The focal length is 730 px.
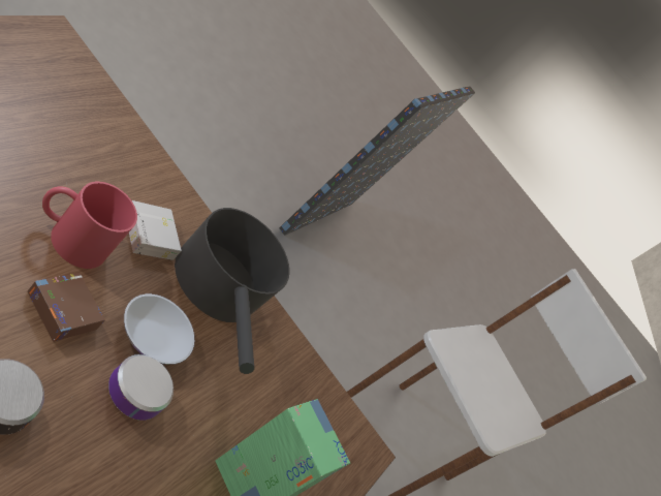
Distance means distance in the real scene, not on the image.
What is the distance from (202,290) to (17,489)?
425 millimetres

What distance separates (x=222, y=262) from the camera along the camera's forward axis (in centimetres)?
127.3

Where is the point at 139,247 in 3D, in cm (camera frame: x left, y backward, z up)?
(30.1, -114.0, 0.1)

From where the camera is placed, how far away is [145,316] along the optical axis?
3.550 feet

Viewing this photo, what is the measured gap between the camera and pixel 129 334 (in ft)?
3.326

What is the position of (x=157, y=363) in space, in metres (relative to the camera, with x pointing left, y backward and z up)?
(0.241, -1.008, -0.160)

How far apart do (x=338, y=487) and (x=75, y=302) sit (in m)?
0.499

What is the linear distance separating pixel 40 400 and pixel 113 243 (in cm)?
26.4

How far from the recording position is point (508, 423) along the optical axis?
7.999 feet

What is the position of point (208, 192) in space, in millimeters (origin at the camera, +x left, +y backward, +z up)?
(482, -2857, 217)

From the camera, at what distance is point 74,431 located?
2.961 ft

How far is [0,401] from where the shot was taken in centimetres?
82.2

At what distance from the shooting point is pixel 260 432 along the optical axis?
37.98 inches

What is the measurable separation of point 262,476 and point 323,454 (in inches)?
3.86

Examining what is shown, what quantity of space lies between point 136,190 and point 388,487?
1712 millimetres

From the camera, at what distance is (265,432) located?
959 mm

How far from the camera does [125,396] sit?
3.101 feet

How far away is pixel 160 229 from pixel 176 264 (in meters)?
0.062
